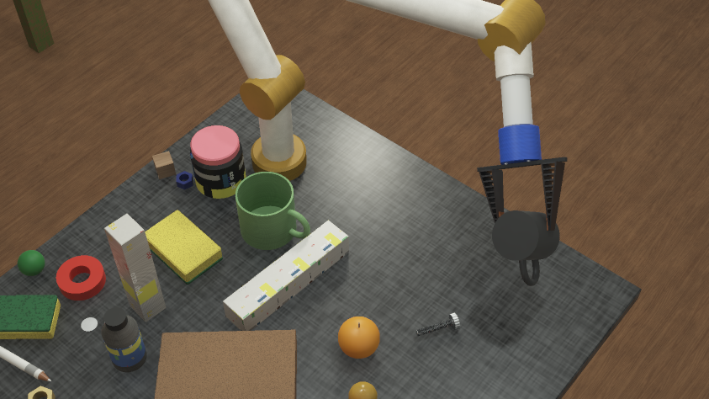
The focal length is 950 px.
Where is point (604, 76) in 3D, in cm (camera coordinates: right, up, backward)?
(73.6, 36.3, -279.6)

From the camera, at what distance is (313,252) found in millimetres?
1429

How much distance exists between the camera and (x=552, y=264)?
4.806 ft

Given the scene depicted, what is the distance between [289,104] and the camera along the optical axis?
1.482 m

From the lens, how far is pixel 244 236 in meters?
1.487

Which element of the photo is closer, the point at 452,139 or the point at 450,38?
the point at 452,139

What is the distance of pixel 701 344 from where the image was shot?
221.1cm

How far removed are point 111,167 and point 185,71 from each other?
41.4 centimetres

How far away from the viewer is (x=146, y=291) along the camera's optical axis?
4.444 ft

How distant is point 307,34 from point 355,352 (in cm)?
175.1

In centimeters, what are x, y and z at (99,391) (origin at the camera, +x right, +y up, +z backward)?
(-35.7, -26.9, -132.6)

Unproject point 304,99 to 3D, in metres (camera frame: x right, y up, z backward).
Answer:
(-0.089, 0.178, -1.698)

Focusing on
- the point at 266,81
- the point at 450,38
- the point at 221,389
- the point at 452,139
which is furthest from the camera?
the point at 450,38

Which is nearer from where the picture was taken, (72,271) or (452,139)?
(72,271)

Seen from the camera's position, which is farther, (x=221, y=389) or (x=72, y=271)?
(x=72, y=271)

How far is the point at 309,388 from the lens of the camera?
4.359 feet

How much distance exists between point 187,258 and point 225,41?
157.3 centimetres

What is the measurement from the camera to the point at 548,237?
4.306 feet

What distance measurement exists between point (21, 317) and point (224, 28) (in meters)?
0.514

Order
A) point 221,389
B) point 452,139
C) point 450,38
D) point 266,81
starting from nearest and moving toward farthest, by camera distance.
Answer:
point 221,389 < point 266,81 < point 452,139 < point 450,38

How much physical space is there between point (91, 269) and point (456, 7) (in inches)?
26.28

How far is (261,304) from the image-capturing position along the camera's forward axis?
1.369m

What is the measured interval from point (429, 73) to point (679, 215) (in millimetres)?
824
